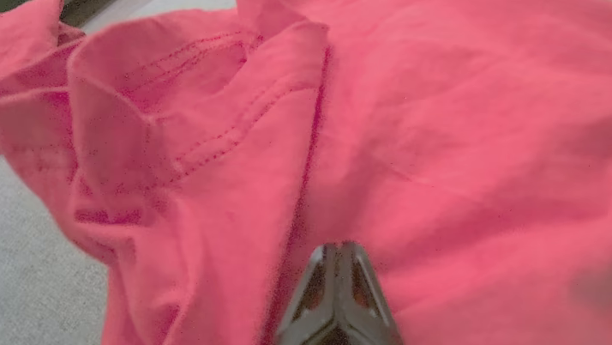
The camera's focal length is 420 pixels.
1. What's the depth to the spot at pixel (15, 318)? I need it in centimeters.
Maybe 19.7cm.
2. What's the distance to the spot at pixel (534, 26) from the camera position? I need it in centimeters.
It's 10.9cm away.
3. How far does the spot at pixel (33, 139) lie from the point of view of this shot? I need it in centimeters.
12.3cm from the camera.
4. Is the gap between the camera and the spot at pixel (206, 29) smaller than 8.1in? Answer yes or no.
Yes.
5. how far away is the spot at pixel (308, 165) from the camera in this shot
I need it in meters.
Looks like 0.113m.
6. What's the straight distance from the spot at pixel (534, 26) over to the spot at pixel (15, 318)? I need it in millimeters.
About 239mm, straight-line.
